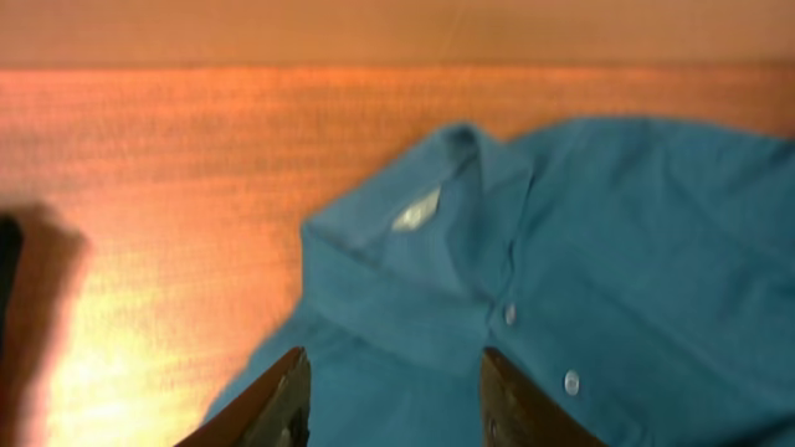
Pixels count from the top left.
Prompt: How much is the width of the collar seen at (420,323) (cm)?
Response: 13.5

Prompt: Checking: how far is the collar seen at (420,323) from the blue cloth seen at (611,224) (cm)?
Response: 17.6

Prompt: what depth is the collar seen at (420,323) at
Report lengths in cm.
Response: 27.5

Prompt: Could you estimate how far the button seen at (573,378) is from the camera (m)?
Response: 0.277

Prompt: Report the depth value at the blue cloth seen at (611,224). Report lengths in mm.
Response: 322

